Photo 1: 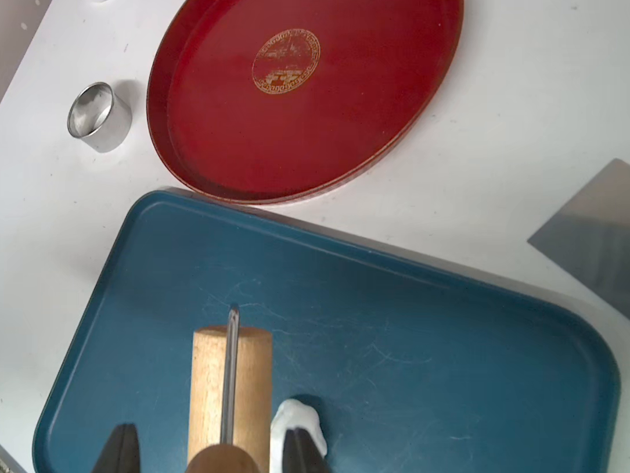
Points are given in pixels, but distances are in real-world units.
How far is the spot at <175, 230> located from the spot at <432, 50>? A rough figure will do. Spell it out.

ten inches

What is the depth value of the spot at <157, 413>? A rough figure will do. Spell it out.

twelve inches

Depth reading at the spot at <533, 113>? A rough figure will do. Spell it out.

twelve inches

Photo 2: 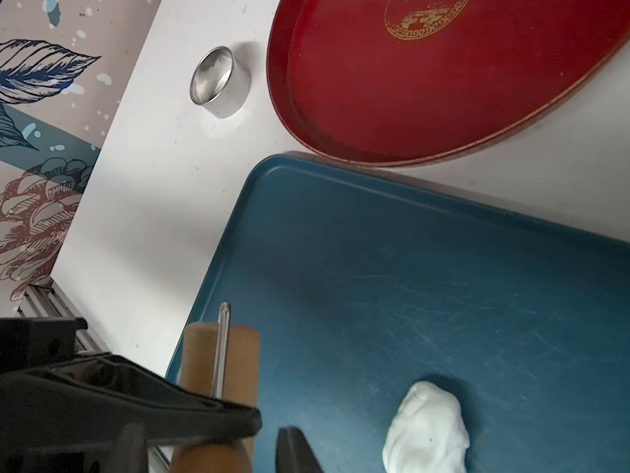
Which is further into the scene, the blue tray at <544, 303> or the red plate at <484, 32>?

the red plate

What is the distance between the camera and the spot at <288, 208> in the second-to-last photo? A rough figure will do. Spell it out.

thirteen inches

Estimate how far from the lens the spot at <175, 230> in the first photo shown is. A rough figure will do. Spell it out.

fourteen inches

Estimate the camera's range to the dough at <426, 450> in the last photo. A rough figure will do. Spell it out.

ten inches

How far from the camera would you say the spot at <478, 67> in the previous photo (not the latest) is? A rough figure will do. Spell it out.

thirteen inches

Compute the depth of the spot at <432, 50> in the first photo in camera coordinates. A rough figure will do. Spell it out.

thirteen inches

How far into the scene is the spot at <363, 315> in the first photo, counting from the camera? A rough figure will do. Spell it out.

twelve inches

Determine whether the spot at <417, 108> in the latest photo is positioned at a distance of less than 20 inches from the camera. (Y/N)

Y

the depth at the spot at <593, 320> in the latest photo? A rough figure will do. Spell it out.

ten inches

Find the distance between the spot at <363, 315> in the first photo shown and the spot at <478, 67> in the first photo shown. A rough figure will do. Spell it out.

eight inches

